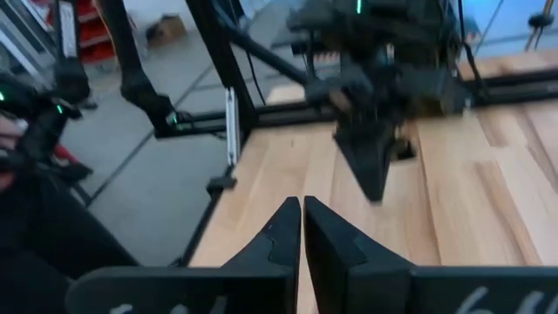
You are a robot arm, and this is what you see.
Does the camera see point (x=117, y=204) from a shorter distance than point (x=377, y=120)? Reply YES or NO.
NO
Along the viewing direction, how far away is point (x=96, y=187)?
224.3 centimetres
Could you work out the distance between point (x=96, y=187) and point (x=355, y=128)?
250.0 centimetres
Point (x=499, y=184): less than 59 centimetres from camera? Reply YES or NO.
YES
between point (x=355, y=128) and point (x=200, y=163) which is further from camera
Point (x=200, y=163)
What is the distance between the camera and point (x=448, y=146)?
44.4 centimetres
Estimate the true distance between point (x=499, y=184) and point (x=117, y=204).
218.1 centimetres
